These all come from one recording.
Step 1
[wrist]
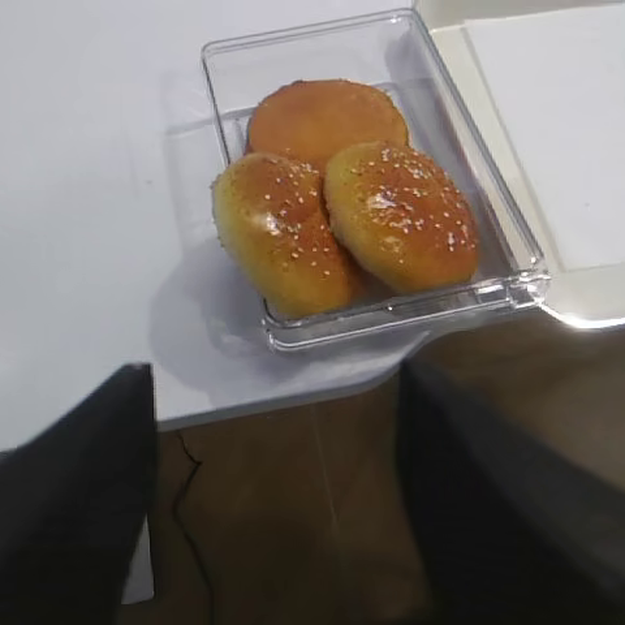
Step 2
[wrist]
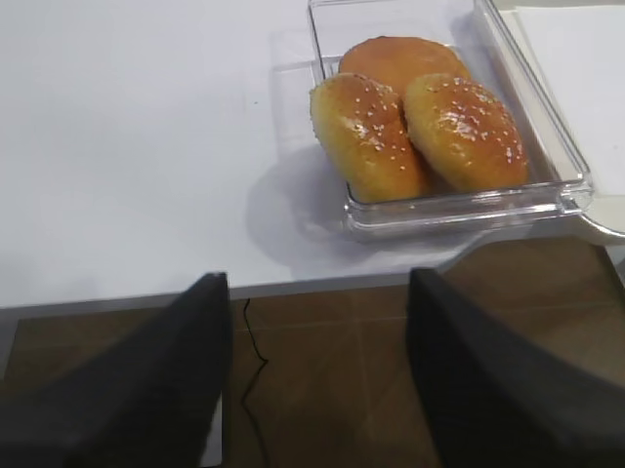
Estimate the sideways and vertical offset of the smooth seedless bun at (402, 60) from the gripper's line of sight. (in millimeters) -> Along its own axes, the gripper should go toward the smooth seedless bun at (402, 60) by 62 mm to the right and 46 mm up.
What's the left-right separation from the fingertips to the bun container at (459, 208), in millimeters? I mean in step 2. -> The lateral offset of the bun container at (459, 208) from the gripper fingertips is 80 mm to the right.
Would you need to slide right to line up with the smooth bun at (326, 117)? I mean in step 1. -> yes
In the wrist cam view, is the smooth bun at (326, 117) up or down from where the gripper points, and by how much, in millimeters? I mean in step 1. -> In the gripper's own frame, the smooth bun at (326, 117)'s up/down displacement from the approach line is 25 mm up.
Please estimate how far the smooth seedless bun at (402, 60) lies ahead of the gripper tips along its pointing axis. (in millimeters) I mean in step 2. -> Along the gripper's pointing direction, the smooth seedless bun at (402, 60) lies ahead of the fingertips by 243 mm.
